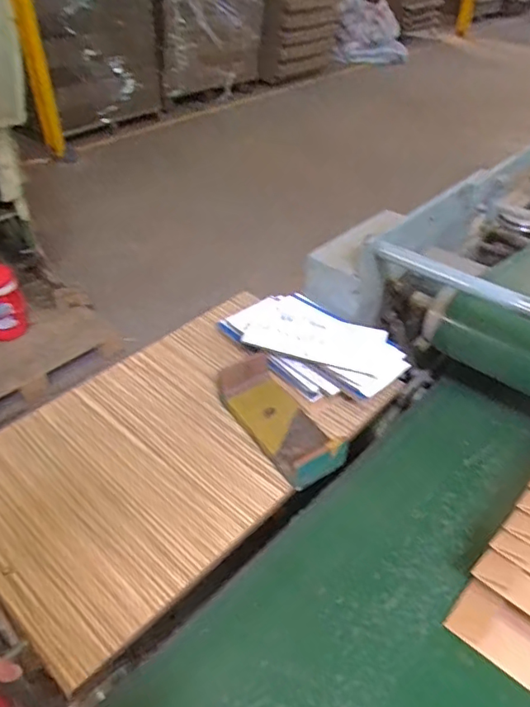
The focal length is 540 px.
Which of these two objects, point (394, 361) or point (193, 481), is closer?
point (193, 481)

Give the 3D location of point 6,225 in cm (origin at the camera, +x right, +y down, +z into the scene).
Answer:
(-100.1, -49.3, 210.4)

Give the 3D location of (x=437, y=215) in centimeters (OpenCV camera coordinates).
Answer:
(35.0, -28.0, 110.3)

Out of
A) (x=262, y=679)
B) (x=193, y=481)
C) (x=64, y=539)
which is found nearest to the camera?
(x=262, y=679)

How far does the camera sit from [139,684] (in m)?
0.654

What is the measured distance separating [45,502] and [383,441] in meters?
0.579

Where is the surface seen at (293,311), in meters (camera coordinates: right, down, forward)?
(0.055, -0.081, 1.053)

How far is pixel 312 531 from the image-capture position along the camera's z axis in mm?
834

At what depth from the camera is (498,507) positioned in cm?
87.5

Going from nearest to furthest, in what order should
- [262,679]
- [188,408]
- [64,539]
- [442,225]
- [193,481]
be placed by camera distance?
[262,679], [64,539], [193,481], [188,408], [442,225]

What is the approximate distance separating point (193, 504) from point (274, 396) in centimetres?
22.6

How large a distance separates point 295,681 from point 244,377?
46.7 centimetres

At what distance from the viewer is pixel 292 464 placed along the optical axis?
0.832 meters

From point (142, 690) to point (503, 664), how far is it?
44.3cm

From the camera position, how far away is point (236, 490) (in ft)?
2.761

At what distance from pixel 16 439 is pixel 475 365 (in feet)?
2.701

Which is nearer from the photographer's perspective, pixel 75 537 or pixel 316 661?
pixel 316 661

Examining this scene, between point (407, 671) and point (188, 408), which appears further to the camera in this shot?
point (188, 408)

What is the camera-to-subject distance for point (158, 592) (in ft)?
2.381

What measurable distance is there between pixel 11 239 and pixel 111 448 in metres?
1.604

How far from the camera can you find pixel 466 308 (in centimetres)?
96.9

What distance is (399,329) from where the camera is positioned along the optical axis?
111.3cm

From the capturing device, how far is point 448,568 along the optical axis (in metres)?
0.796
